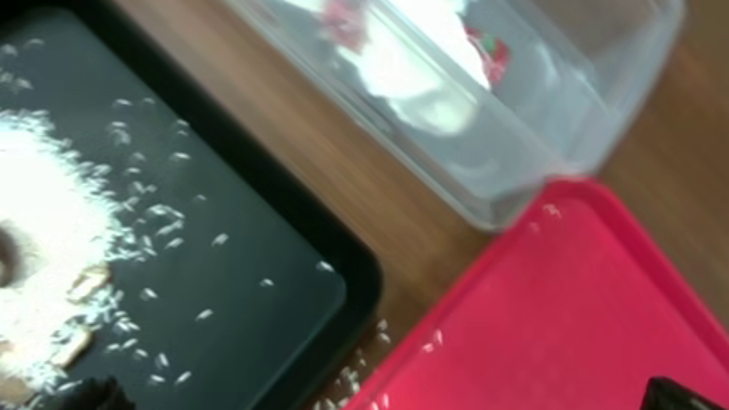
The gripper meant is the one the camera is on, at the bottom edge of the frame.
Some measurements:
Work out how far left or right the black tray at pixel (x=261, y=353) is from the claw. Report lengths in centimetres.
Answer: 7.1cm to the left
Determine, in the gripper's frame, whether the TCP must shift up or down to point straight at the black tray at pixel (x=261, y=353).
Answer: Down
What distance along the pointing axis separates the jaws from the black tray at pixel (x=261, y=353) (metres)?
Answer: About 0.167m
